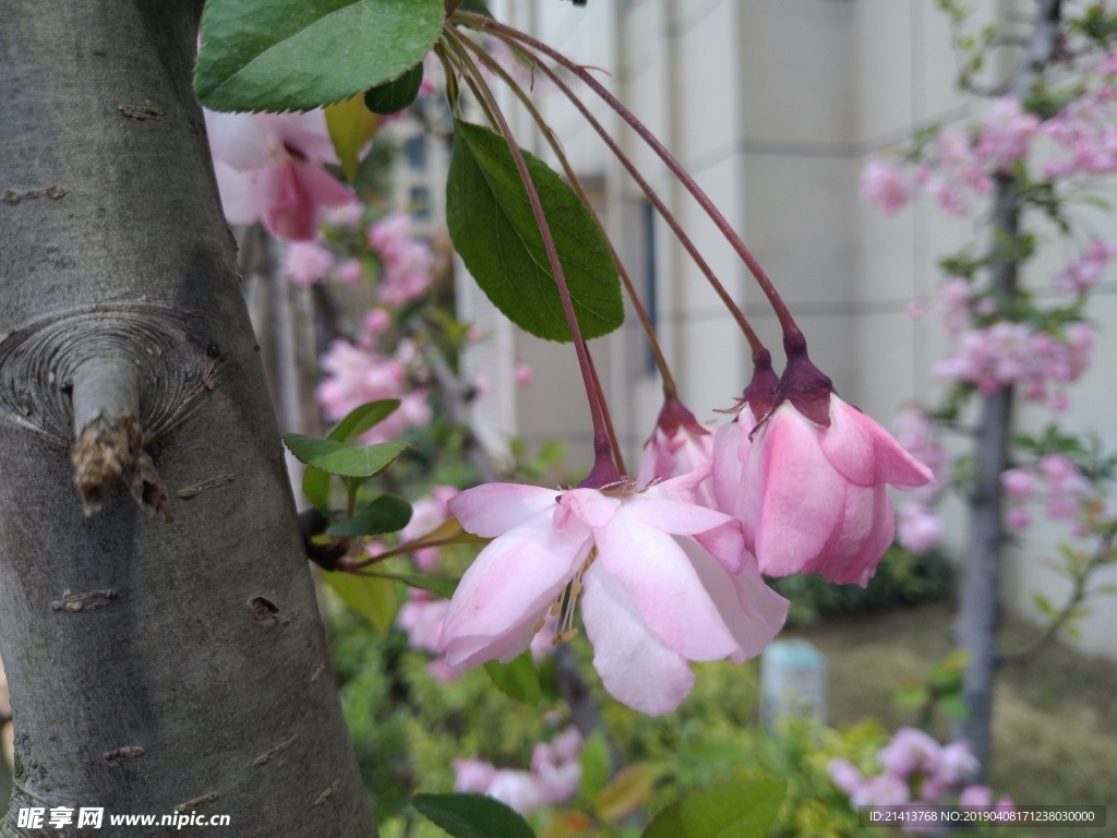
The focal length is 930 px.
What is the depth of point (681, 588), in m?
0.10
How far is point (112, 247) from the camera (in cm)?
9.9
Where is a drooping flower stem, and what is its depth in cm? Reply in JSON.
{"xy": [579, 346], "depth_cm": 11.1}
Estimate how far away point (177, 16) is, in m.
0.11
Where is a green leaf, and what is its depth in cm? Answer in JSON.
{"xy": [519, 240], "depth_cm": 13.1}
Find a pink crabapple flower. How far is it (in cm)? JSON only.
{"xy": [620, 583], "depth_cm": 9.9}
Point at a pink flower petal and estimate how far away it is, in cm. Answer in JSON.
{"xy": [792, 494], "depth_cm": 10.3}
